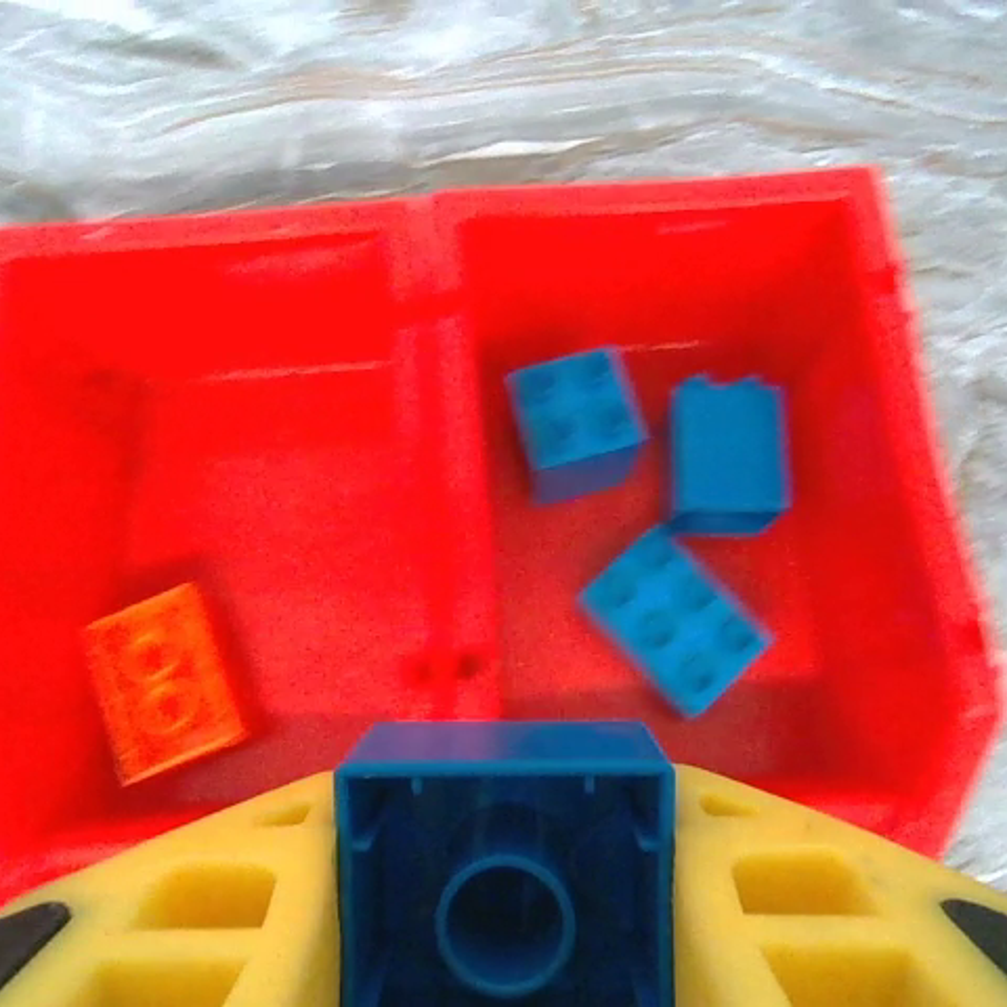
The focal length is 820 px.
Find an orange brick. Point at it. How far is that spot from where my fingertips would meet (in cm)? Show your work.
Where the fingertips would meet: pixel (503, 814), depth ≈ 9.3 cm
Orange brick: pixel (158, 666), depth ≈ 23.9 cm
Ahead = object depth - fingertip depth = 23.9 - 9.3 = 14.6 cm
Right of the fingertips ≈ -9.9 cm
Down from the fingertips ≈ 1.2 cm
Distance = √(ahead² + right² + down²) = √(14.6² + (-9.9)² + 1.2²) = 17.7 cm
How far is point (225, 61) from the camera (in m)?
0.330
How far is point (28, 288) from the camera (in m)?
0.218
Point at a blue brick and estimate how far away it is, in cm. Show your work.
Position in the image: (506, 848)
Edges: (338, 864), (670, 864)
Size in the image = 670 - 338 = 332 px
True size ≈ 2.9 cm
Distance = focal length × true size / size in the image = 820 × 2.9 / 332 = 7.2 cm
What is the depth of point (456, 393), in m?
0.197
